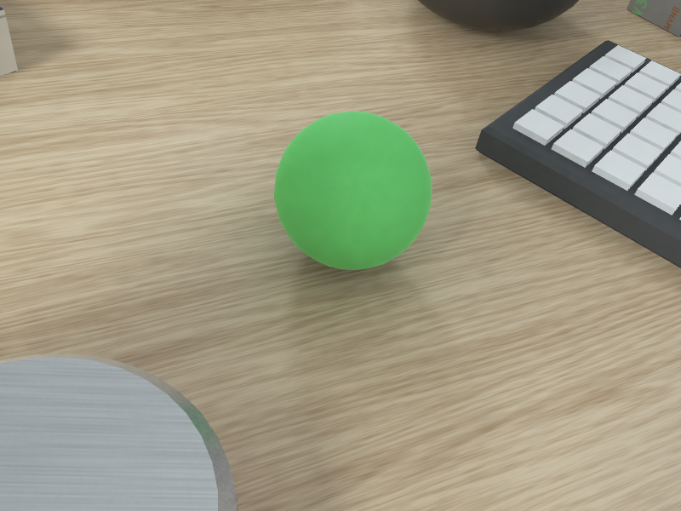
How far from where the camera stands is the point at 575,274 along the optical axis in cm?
25.4

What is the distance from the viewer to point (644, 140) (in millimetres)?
296

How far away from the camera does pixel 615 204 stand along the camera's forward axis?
267 millimetres

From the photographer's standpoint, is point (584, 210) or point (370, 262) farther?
point (584, 210)

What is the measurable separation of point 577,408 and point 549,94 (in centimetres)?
16.3

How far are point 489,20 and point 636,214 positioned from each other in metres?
0.144

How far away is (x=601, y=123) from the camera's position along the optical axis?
299 mm

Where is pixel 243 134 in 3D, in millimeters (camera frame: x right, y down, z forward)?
(-41, -51, 285)

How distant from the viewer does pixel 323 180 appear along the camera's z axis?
204 millimetres

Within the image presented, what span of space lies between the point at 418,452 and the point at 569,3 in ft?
0.877

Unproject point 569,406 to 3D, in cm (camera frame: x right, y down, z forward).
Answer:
(7.1, 4.7, 21.1)

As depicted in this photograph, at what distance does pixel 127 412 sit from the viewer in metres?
0.151

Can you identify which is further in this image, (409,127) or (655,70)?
(655,70)

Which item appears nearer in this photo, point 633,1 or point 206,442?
point 206,442

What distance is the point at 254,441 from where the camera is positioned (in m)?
0.188

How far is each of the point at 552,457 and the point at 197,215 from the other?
0.474 ft

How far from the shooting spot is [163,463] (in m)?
0.144
